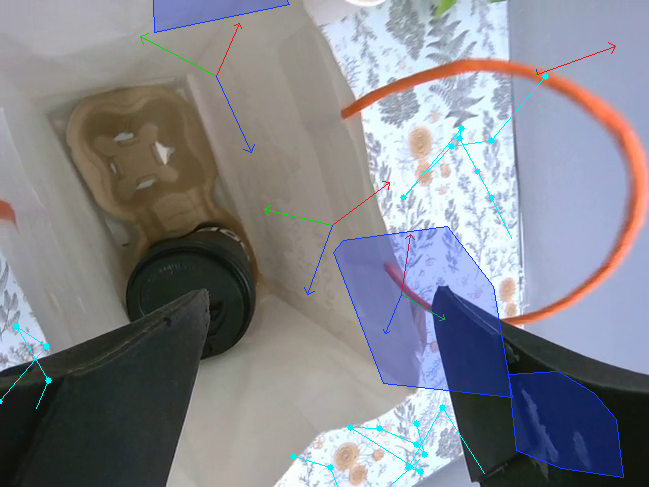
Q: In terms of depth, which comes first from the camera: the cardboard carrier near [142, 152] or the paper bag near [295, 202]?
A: paper bag
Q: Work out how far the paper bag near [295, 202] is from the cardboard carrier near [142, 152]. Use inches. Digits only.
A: 6.5
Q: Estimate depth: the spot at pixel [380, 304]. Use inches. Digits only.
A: 8.8
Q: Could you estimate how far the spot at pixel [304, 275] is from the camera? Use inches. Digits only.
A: 11.8
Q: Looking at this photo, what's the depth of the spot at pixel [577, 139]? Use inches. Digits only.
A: 21.5
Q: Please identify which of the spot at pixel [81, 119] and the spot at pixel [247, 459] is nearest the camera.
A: spot at pixel [247, 459]
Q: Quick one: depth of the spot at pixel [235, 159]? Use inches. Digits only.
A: 13.4
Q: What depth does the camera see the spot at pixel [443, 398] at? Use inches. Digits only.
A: 23.9
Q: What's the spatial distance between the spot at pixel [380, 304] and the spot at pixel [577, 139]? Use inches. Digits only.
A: 19.2
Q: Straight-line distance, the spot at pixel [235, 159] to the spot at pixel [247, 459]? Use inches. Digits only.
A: 9.3
